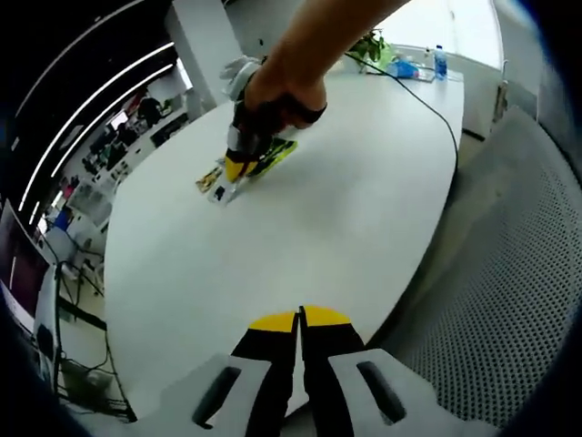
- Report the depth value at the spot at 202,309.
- 0.191 m
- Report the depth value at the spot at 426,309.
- 0.131 m
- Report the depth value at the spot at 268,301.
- 0.181 m
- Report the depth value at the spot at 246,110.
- 0.210 m
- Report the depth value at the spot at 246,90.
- 0.191 m
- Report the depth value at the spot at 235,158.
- 0.260 m
